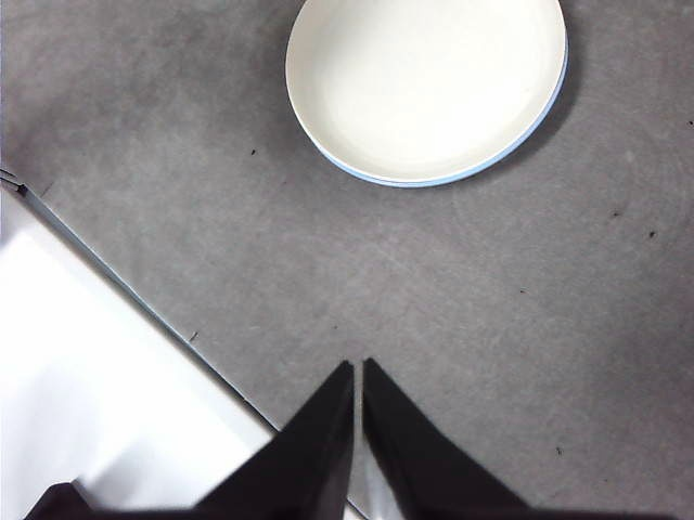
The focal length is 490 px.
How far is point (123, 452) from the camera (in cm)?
36.6
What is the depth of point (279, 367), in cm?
35.2
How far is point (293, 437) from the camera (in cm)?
8.4
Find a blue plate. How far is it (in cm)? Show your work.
Pixel: (465, 172)
Edges: (287, 94), (558, 94)
Size in the image = 558 - 287 = 271 px
Physical size ~ 19.6 cm
Distance = focal length * physical size / size in the image = 490 * 19.6 / 271 = 35.4 cm
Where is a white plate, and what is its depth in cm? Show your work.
Pixel: (424, 82)
Edges: (288, 94), (557, 94)
Size in the image = 557 - 288 = 269 px
Physical size ~ 19.5 cm
Distance = focal length * physical size / size in the image = 490 * 19.5 / 269 = 35.5 cm
